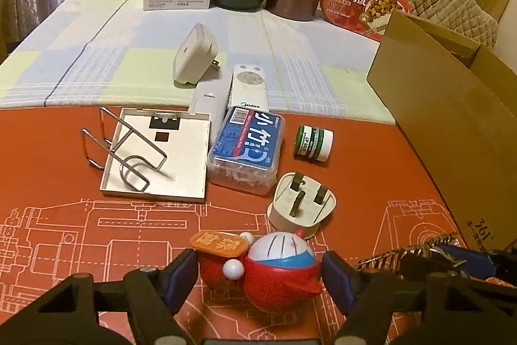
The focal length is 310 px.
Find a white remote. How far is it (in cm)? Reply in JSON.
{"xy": [249, 81], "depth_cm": 35.3}
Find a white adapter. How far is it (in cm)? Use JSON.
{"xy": [199, 52], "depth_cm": 31.5}
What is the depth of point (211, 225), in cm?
23.4
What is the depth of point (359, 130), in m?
0.361
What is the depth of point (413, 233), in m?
0.267
